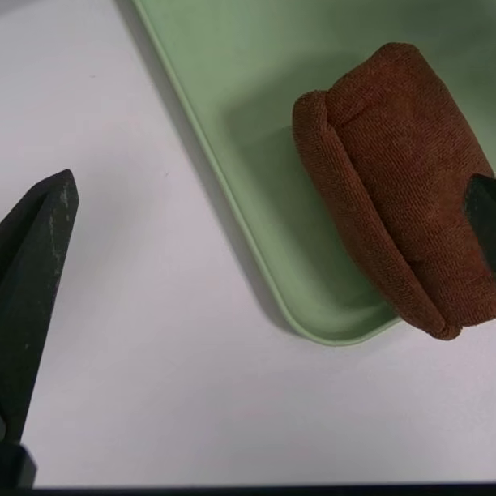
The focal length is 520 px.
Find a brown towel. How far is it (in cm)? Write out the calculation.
Pixel: (402, 181)
Edges: (348, 72), (477, 323)
Size in the image = sqrt((477 - 348)^2 + (323 - 72)^2) = 282 px
Real size: about 12.0 cm
Distance from the camera = focal length * real size / size in the image = 520 * 12.0 / 282 = 22.1 cm
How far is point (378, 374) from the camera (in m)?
0.276
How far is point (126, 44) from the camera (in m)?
0.269
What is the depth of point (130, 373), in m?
0.258
